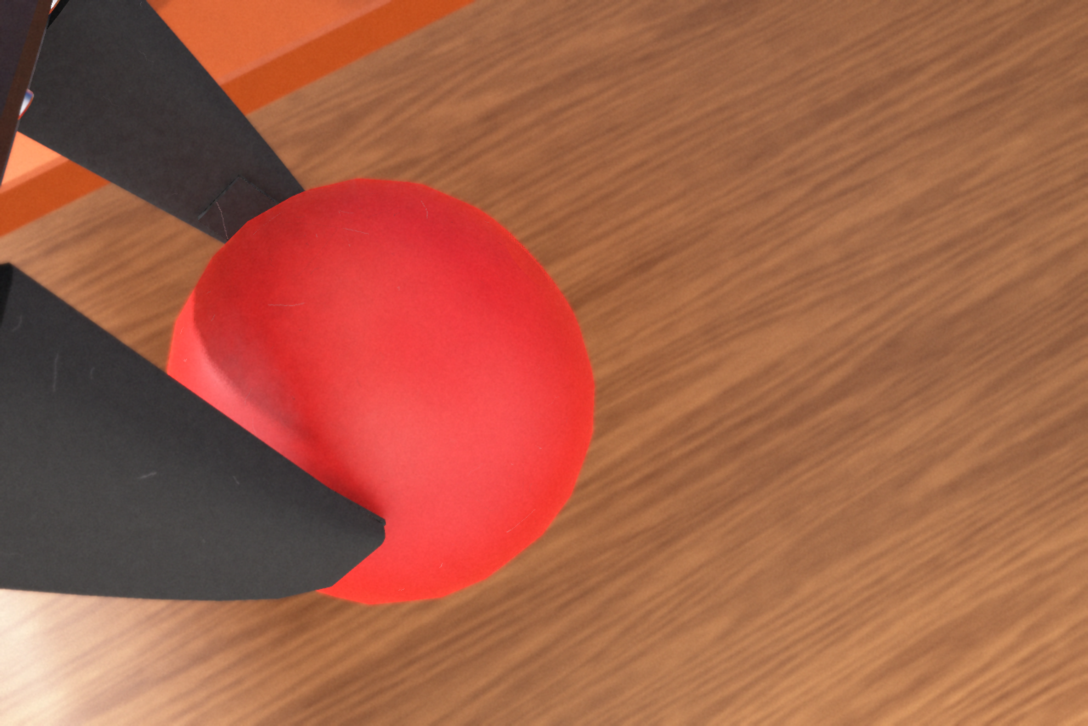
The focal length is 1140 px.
In the comparison between the spot at pixel [257, 319] and the spot at pixel [142, 440], the closer to the camera is the spot at pixel [142, 440].
Relative to the camera, the spot at pixel [533, 532] sits at a depth of 7.5 inches.
The distance from the spot at pixel [896, 235] to the spot at pixel [533, 532] is 40.0 inches.
Comparing how far the spot at pixel [896, 235] and the spot at pixel [483, 530] are from the camera, the farther is the spot at pixel [896, 235].
The z-distance from the camera to the spot at pixel [282, 441] is 6.6 inches.
The distance between the lens and the spot at pixel [698, 165] is 45.8 inches.
